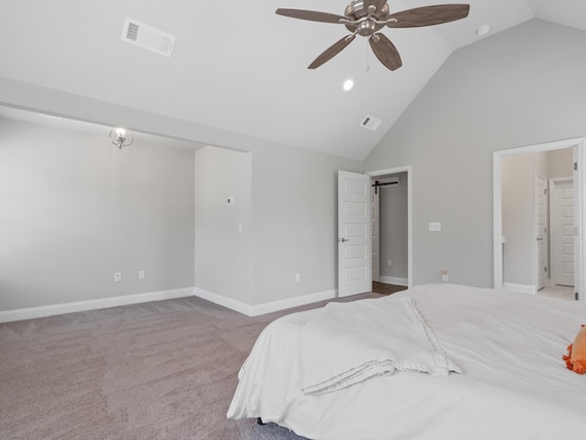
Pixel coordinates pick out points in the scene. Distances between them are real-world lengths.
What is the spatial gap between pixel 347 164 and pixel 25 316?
5067 mm

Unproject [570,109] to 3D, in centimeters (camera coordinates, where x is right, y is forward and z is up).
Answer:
(318, 337, 126)

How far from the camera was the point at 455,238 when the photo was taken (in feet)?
14.2

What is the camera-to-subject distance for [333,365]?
1307mm

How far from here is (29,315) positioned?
4.11 m

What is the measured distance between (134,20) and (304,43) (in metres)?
1.58

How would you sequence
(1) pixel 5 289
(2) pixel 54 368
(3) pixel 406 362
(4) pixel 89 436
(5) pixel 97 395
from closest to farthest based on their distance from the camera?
1. (3) pixel 406 362
2. (4) pixel 89 436
3. (5) pixel 97 395
4. (2) pixel 54 368
5. (1) pixel 5 289

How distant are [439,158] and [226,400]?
13.7 feet

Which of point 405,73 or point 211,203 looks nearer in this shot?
point 405,73

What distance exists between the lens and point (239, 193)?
4.40 metres

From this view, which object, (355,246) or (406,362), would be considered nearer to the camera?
(406,362)

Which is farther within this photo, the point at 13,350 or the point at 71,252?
the point at 71,252

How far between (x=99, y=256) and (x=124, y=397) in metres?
3.04

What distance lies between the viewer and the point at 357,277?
16.9ft

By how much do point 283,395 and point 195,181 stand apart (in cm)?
472

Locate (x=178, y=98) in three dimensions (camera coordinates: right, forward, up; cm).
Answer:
(-120, 327, 128)

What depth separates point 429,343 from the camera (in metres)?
1.32

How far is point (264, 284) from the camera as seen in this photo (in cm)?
421

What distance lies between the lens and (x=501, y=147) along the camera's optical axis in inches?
154

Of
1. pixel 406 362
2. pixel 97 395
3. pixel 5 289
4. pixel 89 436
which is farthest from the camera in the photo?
pixel 5 289

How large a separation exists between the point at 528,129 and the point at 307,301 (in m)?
3.72

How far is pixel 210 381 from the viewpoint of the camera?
239 cm

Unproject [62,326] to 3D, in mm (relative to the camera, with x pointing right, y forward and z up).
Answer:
(-2772, 3813, -1279)
